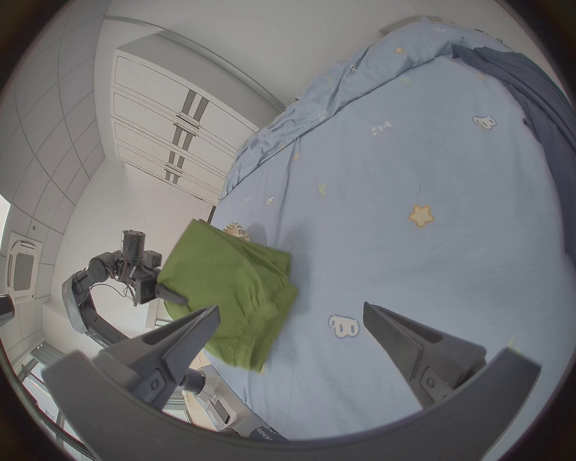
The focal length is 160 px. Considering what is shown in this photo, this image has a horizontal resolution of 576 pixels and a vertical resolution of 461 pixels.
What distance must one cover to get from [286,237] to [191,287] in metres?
0.242

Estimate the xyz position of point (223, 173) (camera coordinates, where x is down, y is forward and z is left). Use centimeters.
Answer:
(-66.3, 165.9, 73.9)

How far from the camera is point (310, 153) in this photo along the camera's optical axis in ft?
1.523

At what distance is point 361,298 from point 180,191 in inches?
102.59

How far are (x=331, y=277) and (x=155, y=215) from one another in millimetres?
2861

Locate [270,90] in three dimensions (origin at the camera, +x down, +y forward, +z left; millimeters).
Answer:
(-1362, 1188, 161)

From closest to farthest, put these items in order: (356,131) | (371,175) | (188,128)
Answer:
1. (371,175)
2. (356,131)
3. (188,128)

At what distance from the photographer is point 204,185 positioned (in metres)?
1.887

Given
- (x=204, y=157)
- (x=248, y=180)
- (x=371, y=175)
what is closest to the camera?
(x=371, y=175)

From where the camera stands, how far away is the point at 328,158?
38.9 centimetres

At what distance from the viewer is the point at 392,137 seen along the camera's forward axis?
25.6 centimetres

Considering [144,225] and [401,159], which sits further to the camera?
[144,225]

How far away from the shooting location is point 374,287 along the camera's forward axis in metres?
0.199

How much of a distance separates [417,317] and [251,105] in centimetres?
161.3

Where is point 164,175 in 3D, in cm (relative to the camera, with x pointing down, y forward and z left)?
(-77.0, 174.5, 171.4)

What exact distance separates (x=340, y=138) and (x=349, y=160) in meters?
0.103

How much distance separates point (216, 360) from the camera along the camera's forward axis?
41.1cm

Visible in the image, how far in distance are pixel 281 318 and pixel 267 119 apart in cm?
149.8

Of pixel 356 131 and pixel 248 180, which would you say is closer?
pixel 356 131

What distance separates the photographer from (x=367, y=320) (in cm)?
8.2

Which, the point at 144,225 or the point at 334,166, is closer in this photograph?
the point at 334,166

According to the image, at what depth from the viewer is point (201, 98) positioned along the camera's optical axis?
860 mm

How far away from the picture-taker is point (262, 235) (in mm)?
479
